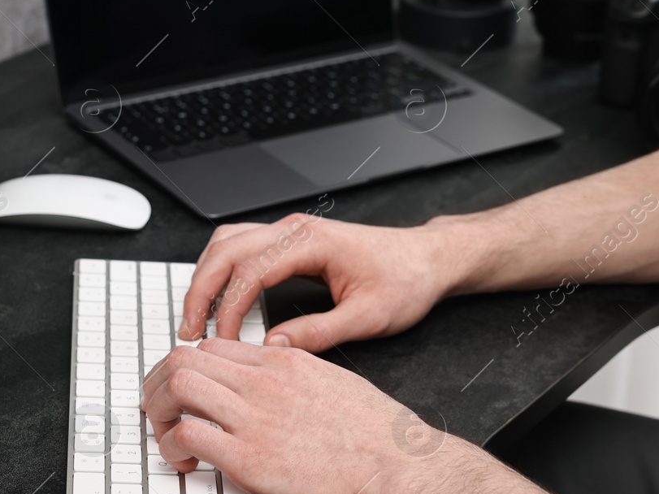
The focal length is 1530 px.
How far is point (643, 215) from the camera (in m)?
0.94
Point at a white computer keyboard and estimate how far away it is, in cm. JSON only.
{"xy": [111, 398], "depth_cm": 78.9}
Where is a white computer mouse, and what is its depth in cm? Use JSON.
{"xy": [65, 203], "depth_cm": 92.6}
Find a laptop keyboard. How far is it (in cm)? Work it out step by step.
Location: (280, 104)
Edge pixels: (122, 133), (468, 88)
Span in pixels = sqrt((468 - 122)^2 + (133 - 88)^2) = 349 px
True span: about 24.0 cm
Depth = focal length * true span / span in pixels = 1530 * 24.0 / 349 = 105.2 cm
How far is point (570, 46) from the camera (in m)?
1.19
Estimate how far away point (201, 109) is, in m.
1.04
